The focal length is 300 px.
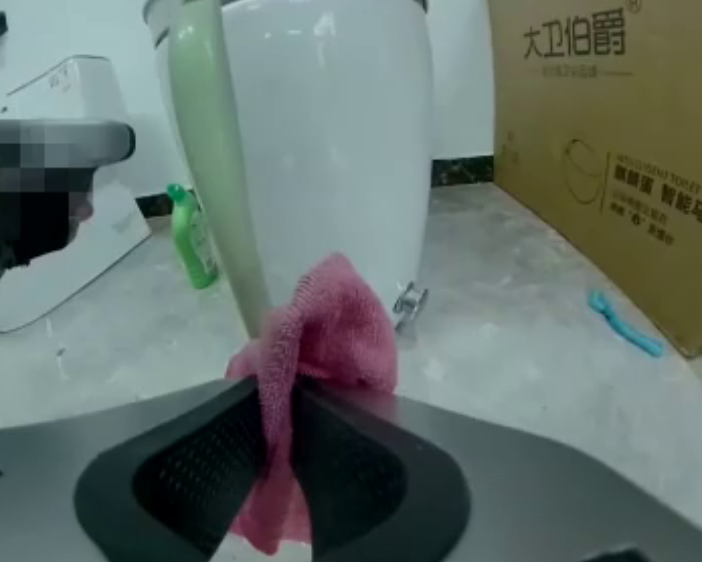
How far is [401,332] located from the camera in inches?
19.20

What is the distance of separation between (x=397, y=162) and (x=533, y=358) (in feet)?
1.103

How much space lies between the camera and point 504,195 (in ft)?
2.899

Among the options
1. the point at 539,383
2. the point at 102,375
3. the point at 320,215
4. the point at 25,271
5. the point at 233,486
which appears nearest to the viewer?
the point at 233,486

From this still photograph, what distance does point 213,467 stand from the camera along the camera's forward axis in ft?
0.243

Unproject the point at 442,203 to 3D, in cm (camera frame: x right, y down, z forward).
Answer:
(26.7, -21.8, 87.6)

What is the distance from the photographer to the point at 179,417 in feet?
0.231

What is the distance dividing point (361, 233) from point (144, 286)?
62.7 centimetres

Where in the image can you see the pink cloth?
[322, 342]

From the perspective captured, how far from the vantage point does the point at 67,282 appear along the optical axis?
609 mm

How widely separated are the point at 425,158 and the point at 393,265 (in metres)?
0.127

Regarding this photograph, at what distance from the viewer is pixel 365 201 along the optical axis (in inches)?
11.14

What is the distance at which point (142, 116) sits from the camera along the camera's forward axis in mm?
831

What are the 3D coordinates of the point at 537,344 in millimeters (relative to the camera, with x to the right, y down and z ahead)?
(273, 97, 437)

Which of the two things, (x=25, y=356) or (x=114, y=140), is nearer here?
(x=114, y=140)

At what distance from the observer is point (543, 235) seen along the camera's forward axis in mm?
674

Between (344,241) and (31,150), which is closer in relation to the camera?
(31,150)

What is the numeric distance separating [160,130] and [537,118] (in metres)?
1.161
